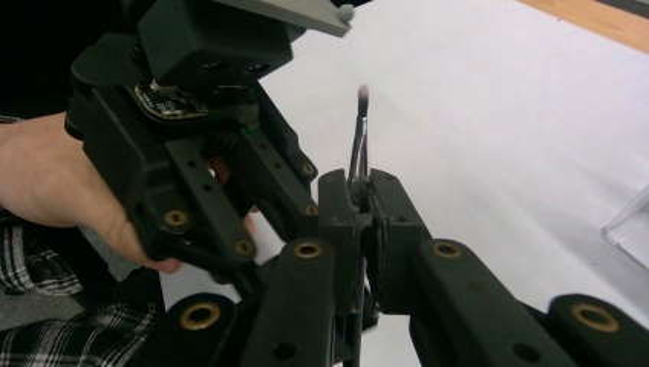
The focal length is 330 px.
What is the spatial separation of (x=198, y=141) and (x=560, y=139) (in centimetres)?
29.7

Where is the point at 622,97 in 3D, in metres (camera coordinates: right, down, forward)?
(0.274, -0.079, 0.304)

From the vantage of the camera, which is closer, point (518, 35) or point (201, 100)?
point (201, 100)

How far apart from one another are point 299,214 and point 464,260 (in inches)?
3.07

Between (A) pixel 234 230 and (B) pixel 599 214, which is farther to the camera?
(B) pixel 599 214

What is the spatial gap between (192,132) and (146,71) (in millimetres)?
28

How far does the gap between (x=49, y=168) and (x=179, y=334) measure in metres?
0.13

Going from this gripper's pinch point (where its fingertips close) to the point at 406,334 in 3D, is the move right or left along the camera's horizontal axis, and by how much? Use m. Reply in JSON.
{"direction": "right", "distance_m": 0.044}

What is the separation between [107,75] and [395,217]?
0.11 metres

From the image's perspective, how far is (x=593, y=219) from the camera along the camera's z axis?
238 millimetres

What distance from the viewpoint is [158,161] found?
11.1 centimetres

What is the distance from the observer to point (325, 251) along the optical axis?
7.0 cm

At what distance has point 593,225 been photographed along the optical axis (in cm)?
23.5

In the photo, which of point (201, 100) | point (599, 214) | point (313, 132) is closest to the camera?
point (201, 100)

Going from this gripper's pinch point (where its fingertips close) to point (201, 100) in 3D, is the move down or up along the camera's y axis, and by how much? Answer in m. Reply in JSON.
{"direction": "up", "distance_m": 0.040}

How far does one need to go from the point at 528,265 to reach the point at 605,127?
0.523 feet

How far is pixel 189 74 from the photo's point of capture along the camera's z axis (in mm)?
122

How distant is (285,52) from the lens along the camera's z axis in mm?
137

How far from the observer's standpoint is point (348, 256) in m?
0.08

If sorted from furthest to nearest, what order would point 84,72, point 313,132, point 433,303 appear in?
point 313,132
point 84,72
point 433,303

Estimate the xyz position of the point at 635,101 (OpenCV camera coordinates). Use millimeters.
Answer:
(281, -73, 298)

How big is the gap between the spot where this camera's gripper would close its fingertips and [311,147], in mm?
215

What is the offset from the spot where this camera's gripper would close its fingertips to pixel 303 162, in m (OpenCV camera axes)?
(-0.018, -0.016, 0.044)

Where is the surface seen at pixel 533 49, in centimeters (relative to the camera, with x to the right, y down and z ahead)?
(23.1, -14.7, 36.4)

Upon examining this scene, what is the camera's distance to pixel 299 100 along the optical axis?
0.37 m

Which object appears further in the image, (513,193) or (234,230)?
(513,193)

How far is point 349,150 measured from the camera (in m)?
0.31
